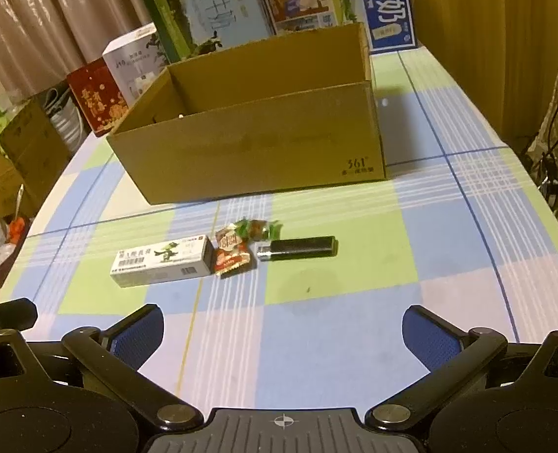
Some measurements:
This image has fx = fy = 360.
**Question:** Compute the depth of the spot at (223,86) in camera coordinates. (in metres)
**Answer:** That's 0.582 m.

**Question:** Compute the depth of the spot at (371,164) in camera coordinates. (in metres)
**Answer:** That's 0.408 m.

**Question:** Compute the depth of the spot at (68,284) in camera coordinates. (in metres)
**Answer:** That's 0.456 m.

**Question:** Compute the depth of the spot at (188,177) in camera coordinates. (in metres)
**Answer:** That's 0.465 m.

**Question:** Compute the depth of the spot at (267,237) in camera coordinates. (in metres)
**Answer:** That's 0.405 m.

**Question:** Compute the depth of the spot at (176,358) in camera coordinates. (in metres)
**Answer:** That's 0.333 m.

